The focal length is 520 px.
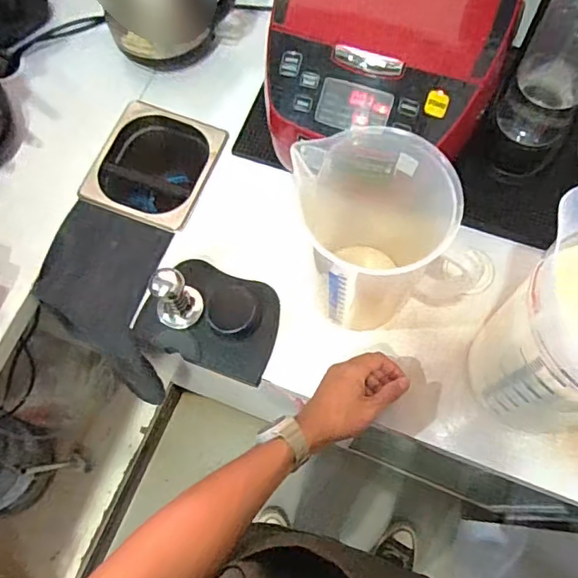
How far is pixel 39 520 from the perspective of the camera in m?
1.329

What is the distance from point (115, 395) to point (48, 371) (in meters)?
0.301

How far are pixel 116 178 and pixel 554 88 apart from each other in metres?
0.615

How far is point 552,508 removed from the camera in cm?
116.2

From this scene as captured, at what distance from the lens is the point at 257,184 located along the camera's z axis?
2.512ft

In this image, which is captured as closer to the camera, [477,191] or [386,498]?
[477,191]

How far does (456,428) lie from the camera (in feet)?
2.012

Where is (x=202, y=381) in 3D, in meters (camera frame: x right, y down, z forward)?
(-0.242, 0.264, 1.454)

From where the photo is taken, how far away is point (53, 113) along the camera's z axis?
845mm

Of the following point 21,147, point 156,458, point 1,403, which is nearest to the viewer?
point 21,147

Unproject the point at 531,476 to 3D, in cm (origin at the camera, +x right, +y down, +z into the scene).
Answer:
(28.5, 22.0, 58.6)

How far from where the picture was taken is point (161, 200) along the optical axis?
0.918 metres

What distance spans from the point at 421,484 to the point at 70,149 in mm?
1160

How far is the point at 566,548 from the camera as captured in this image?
2.382 ft

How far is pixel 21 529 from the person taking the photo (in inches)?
51.68

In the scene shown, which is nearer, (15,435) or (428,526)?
(15,435)

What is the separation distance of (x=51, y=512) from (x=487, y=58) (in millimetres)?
1415

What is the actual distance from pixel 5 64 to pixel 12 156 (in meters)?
0.195

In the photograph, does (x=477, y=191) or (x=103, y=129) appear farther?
(x=103, y=129)

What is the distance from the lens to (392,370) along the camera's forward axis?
1.992ft

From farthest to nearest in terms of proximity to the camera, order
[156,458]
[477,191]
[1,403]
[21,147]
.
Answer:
[156,458] → [1,403] → [21,147] → [477,191]

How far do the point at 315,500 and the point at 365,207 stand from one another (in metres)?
1.059

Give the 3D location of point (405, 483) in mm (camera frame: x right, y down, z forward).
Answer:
(324, 542, 1391)
